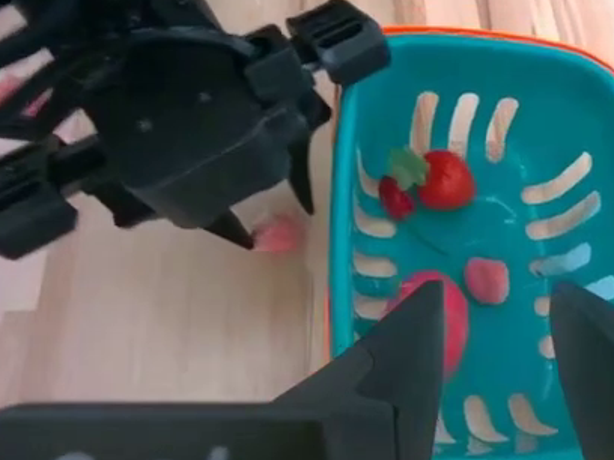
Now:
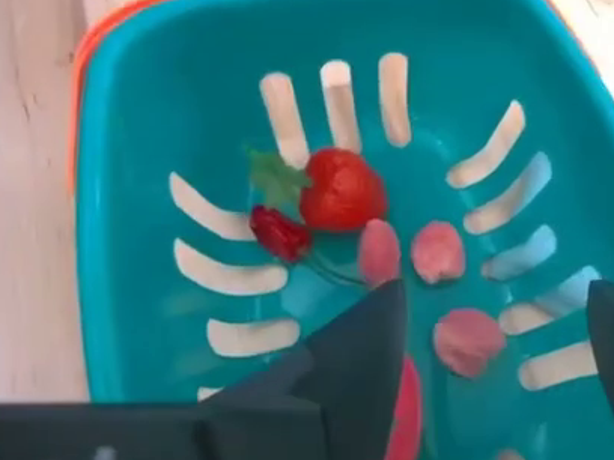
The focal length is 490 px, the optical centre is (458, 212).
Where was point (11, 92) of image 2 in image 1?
hidden
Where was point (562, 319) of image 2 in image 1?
hidden
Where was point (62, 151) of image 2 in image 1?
hidden
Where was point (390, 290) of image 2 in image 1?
on the gripper
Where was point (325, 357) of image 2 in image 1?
on the gripper
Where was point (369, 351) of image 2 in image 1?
on the gripper
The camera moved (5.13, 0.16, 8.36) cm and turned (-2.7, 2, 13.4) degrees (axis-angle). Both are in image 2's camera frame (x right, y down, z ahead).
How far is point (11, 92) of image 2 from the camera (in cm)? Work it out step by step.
Same point in image 1: hidden, so can't triangulate
Estimated depth ≈ 23.9 cm
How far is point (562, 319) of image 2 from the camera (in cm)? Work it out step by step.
Same point in image 1: hidden, so can't triangulate
Estimated depth ≈ 22.1 cm
